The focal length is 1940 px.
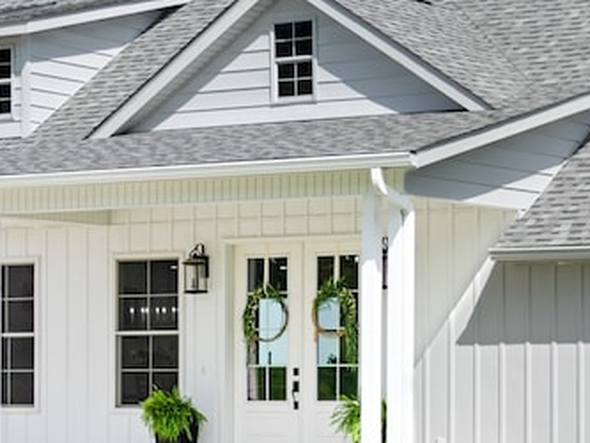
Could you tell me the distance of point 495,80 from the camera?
1949 centimetres

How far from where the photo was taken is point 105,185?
18449mm

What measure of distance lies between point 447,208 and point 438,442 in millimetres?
2284

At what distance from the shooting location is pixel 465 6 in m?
22.1

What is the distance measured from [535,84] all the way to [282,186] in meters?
3.62

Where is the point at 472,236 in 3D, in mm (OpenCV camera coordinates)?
(1724, 147, 18837)

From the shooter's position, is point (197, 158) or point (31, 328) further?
point (31, 328)

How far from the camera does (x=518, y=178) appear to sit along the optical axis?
18.7m

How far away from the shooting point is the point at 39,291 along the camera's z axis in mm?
21197

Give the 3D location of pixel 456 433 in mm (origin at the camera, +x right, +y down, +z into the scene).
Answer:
(1566, 2056, 18752)

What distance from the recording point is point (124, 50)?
23.5m

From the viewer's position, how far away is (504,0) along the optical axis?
22071mm

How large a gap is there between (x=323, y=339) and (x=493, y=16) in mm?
4440

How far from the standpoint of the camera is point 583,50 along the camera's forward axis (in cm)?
2029

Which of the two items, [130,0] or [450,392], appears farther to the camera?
[130,0]

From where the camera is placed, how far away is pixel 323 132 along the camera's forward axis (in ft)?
61.3

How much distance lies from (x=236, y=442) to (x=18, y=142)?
4629 millimetres

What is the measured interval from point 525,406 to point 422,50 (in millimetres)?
3643

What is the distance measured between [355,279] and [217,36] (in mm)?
2826

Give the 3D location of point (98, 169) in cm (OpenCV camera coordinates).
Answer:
(-186, -49, 1833)

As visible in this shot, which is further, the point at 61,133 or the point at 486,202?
the point at 61,133
